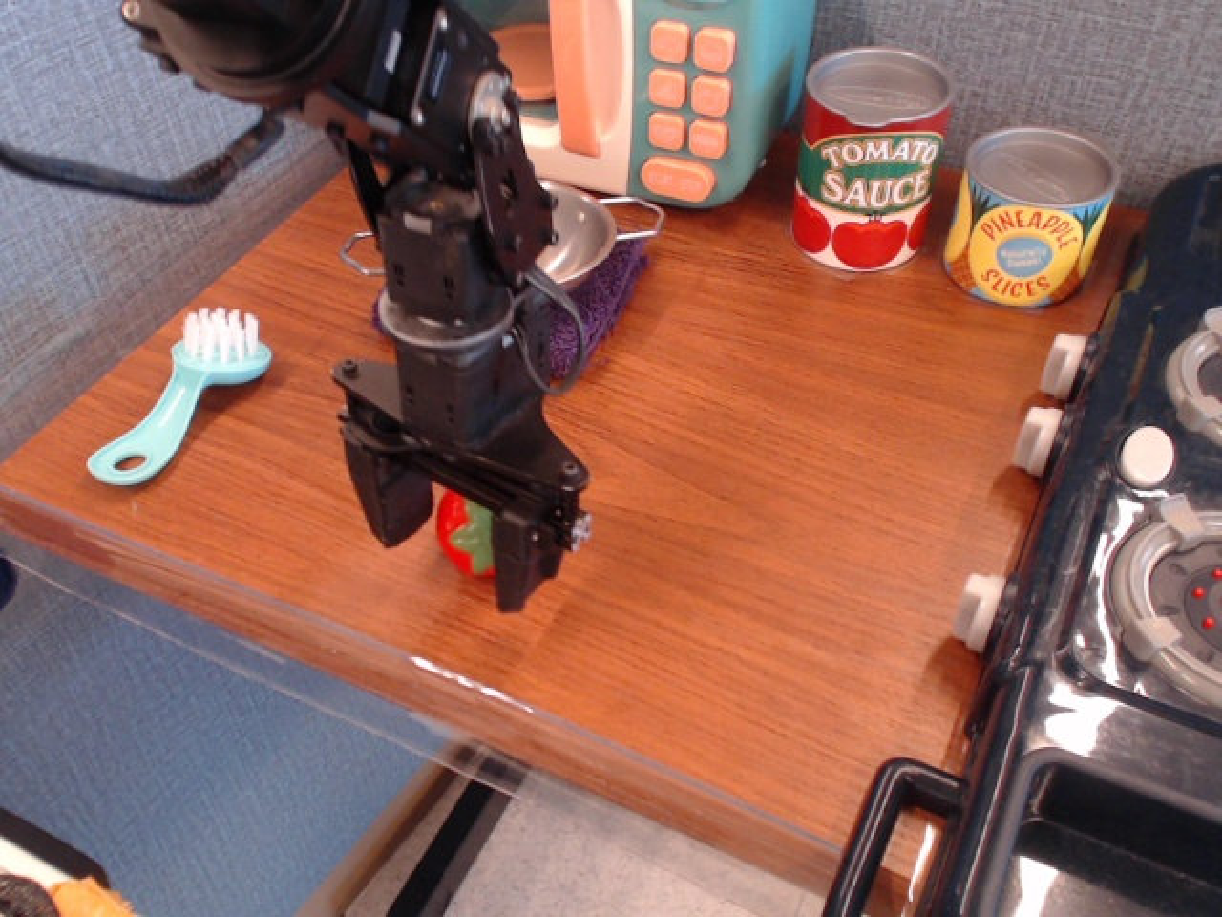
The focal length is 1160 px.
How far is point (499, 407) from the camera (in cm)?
36.8
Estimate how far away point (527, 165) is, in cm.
32.1
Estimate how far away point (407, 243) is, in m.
0.32
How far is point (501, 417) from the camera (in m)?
0.37
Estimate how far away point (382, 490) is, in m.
0.40
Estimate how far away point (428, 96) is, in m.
0.27
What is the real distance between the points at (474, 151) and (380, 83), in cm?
3.5
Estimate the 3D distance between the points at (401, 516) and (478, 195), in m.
0.15
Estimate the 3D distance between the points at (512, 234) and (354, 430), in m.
0.10
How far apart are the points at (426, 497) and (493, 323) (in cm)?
11.2
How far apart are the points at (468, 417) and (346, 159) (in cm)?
8.5
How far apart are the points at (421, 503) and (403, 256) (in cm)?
12.5
